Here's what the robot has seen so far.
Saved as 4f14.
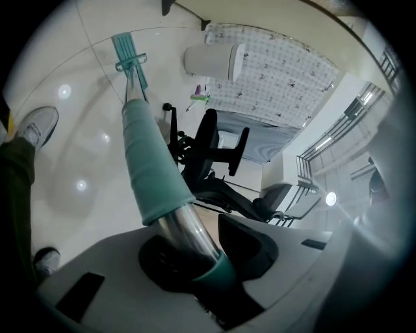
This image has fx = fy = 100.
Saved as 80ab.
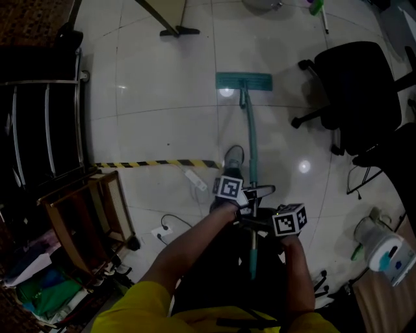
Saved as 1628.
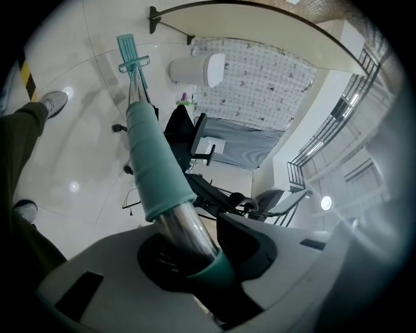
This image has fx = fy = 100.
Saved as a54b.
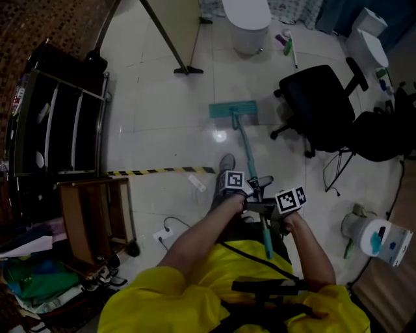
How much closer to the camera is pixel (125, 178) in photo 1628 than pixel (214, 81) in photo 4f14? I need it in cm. 48 centimeters
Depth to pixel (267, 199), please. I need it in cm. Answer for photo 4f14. approx. 314 centimeters
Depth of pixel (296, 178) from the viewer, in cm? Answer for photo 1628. approx. 284 centimeters
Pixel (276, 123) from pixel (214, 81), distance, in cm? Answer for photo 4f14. approx. 127 centimeters
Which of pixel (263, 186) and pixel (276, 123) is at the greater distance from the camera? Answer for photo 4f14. pixel (263, 186)
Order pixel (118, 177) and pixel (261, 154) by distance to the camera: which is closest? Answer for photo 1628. pixel (118, 177)
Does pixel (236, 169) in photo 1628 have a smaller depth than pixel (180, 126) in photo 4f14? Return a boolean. false
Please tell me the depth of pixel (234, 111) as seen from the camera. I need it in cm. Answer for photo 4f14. approx. 157 centimeters
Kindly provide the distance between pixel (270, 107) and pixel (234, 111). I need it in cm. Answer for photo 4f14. approx. 60 centimeters
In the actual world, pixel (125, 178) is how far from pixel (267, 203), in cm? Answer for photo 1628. approx. 352 centimeters
